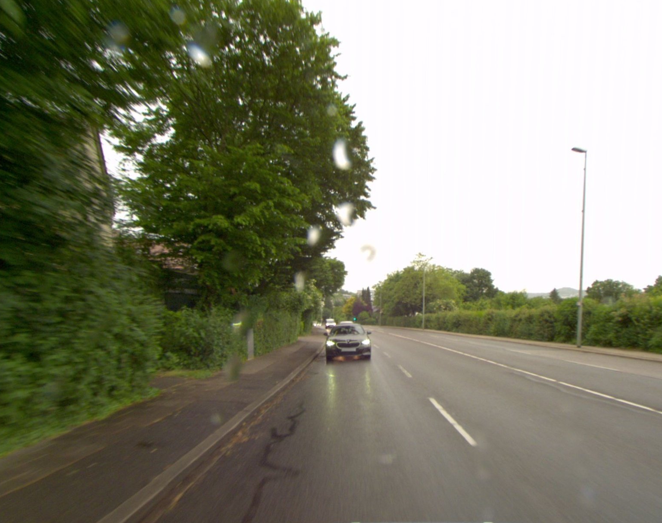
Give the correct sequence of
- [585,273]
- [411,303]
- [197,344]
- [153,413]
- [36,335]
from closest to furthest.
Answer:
[36,335] < [153,413] < [197,344] < [585,273] < [411,303]

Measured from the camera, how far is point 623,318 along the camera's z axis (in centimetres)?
1837

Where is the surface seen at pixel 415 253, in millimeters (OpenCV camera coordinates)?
(15383, -1210, 70644)

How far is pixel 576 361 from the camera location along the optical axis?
14764 millimetres

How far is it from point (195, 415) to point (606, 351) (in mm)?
20307

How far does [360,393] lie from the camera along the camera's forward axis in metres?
8.69

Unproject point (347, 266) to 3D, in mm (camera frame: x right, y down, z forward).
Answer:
(2256, 774, 50406)

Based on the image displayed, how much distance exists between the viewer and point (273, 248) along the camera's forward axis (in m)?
13.1

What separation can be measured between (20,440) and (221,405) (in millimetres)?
3209

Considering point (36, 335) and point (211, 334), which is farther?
point (211, 334)

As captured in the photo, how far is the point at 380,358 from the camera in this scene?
54.2ft

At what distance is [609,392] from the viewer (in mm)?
8065

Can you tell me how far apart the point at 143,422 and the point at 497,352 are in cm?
1688

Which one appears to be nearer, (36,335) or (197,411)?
(36,335)

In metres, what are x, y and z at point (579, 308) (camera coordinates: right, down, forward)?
(15.00, 2.77, 22.58)

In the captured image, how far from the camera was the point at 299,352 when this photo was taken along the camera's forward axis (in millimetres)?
19414

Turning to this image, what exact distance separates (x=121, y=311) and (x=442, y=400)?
6.06 metres

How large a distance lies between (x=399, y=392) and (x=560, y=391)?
3.56 meters

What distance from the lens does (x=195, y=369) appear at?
10529 mm

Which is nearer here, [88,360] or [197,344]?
[88,360]

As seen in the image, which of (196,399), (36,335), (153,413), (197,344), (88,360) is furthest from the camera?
(197,344)

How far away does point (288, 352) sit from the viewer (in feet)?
62.7

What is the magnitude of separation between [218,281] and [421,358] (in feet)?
29.0
